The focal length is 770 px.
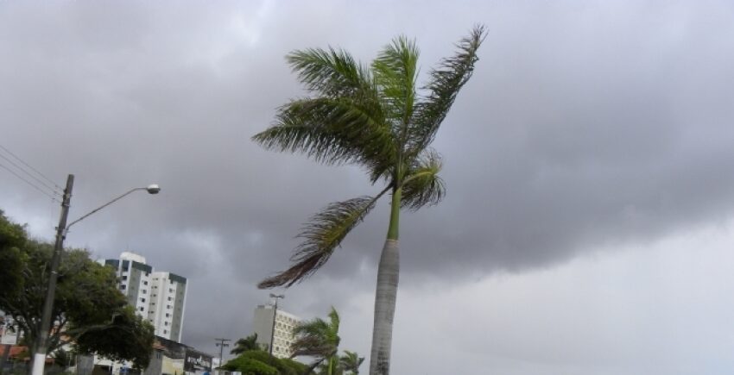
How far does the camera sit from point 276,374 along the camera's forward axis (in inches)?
1820

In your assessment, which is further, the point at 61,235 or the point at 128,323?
the point at 128,323

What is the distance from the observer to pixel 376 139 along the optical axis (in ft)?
38.2

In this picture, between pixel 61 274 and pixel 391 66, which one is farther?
pixel 61 274

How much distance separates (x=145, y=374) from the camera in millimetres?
59906

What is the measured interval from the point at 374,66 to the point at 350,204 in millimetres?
2174

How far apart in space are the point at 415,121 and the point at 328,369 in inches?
1080

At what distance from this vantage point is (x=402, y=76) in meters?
11.9

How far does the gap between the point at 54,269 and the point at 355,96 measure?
37.1 feet

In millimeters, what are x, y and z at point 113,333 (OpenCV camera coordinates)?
(-14602, 8408, 44250)

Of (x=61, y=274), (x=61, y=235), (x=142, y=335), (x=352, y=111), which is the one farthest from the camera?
(x=142, y=335)

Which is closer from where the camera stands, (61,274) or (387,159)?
(387,159)

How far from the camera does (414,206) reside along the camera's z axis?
1363 centimetres

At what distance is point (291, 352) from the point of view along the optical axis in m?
36.0

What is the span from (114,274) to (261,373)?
9.93 m

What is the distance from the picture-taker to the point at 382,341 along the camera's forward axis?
1088 centimetres

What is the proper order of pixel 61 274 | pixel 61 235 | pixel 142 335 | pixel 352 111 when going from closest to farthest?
1. pixel 352 111
2. pixel 61 235
3. pixel 61 274
4. pixel 142 335

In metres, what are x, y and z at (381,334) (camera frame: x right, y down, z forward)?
(0.20, 2.08, 10.88)

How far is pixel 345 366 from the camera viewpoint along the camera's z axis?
56.3 metres

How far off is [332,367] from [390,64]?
2777 cm

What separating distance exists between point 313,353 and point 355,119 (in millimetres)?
24256

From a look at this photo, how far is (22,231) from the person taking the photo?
32.3m

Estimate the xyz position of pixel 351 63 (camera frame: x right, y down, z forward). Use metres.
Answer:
(-0.23, -1.89, 11.69)
